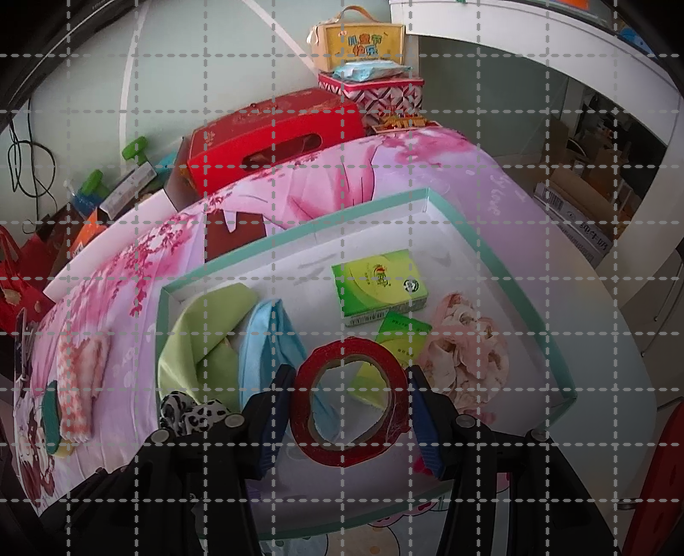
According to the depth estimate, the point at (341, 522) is 4.6in from the camera.
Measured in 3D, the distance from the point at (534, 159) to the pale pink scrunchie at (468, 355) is 63.9in.
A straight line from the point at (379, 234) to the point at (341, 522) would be 9.5in long.
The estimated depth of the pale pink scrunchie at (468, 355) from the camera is 4.8in.
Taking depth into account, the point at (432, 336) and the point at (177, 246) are 12.8in apart.
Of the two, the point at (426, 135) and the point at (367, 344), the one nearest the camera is the point at (367, 344).
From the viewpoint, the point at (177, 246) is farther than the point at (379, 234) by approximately 1.7in.
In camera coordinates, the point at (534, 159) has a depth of 41.7in.
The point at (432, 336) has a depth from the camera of 5.1in.
